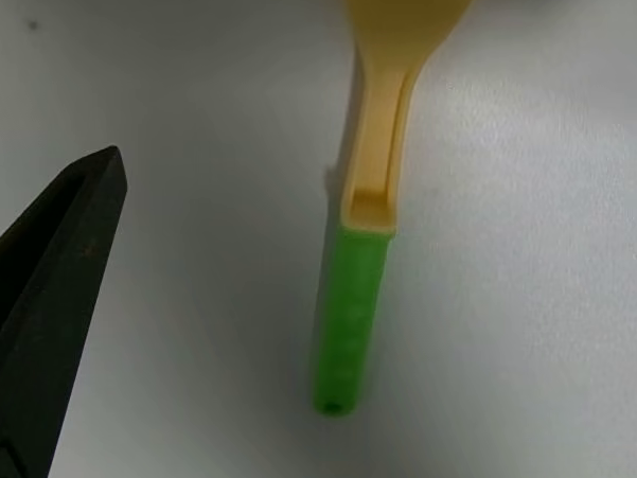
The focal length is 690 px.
1. is the point at (70, 262) more distant from the lens than the spoon @ (371, 170)
no
2. Tell which is farther away: the point at (420, 343) or the point at (193, 138).
the point at (420, 343)
3. What's the range from the camera to the point at (263, 447), in mm? No need to be exact.
235 mm
4. Along the viewing direction, how far away is the point at (72, 34), in mm? No need to be exact.
165 mm
